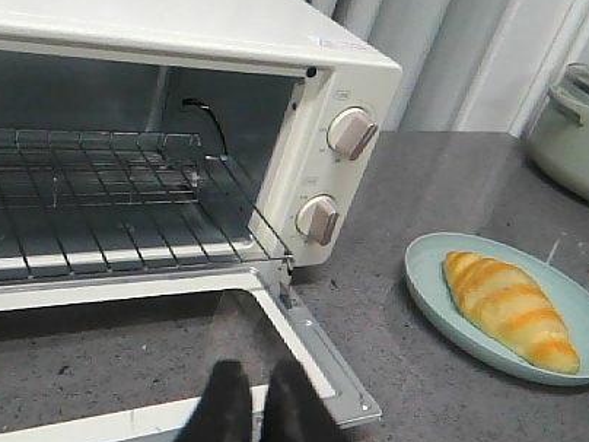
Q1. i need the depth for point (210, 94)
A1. 61.1 cm.

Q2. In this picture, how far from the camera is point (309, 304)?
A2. 58.9 cm.

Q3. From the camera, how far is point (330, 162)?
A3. 52.0 cm.

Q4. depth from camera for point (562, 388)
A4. 59.7 cm.

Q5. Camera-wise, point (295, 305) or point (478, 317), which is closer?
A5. Point (295, 305).

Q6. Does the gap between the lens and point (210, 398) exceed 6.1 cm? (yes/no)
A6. Yes.

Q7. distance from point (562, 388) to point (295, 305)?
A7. 24.1 cm.

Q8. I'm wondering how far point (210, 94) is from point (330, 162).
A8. 14.9 cm.

